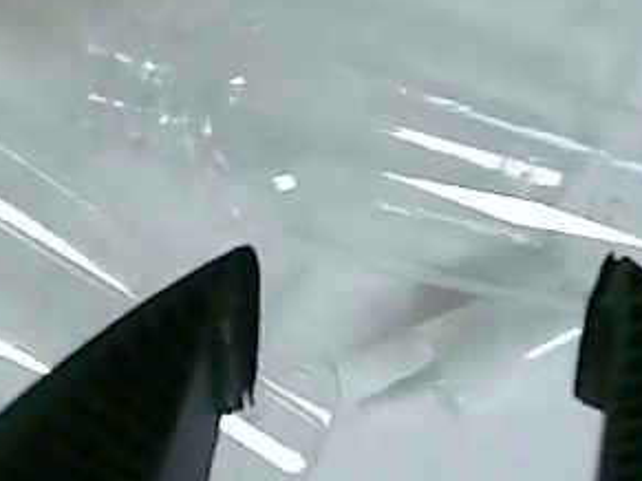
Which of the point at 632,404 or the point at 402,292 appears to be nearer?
the point at 632,404

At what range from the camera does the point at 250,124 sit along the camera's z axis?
18.4 cm

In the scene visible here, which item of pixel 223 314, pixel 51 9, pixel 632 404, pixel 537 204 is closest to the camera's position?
pixel 632 404

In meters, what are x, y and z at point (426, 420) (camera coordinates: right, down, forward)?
(0.023, 0.040, 0.221)

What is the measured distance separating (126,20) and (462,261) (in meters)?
0.084

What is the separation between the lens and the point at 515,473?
23.4 centimetres

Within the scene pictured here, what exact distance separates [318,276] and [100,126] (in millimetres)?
53

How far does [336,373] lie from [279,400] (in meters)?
0.013

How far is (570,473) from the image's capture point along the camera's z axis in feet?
0.780

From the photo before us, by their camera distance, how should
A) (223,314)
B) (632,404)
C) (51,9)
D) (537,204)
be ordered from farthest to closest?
(537,204), (51,9), (223,314), (632,404)

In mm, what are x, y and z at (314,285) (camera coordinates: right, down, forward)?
(-1, 9, 201)

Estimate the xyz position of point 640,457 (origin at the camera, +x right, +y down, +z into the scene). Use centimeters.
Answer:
(3.1, 2.1, 9.7)

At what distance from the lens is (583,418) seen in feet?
0.758

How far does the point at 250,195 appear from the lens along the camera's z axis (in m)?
0.189

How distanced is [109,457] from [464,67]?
115 mm

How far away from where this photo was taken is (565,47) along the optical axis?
193mm

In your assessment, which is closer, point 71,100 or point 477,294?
point 71,100

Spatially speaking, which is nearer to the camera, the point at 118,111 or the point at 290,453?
the point at 118,111

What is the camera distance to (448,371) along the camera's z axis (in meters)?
0.218

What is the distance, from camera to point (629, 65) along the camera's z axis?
0.197 meters

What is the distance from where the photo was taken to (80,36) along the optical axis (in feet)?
0.556

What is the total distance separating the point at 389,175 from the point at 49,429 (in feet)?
0.347

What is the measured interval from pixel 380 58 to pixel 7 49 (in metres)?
0.066
